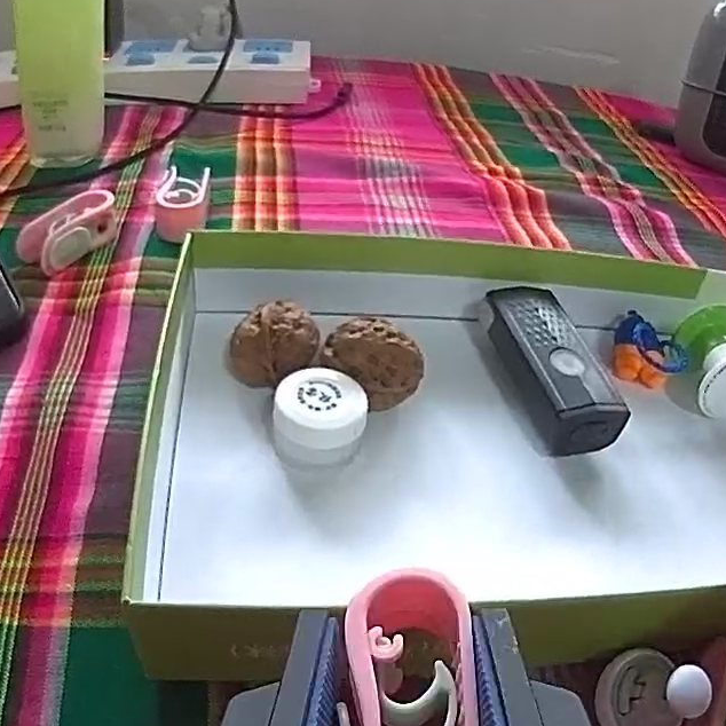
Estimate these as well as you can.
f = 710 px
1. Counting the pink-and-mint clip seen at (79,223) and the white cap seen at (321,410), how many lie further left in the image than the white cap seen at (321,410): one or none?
one
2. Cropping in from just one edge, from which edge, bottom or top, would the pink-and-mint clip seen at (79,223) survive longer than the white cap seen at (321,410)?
bottom
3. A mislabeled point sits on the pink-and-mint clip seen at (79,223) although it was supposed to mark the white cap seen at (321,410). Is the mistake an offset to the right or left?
left
